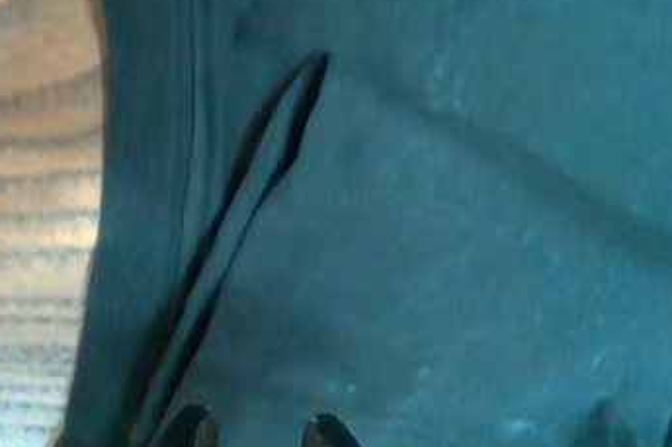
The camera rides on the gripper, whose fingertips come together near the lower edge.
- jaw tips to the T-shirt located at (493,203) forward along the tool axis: 6.9 cm.
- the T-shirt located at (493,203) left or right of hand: Right.
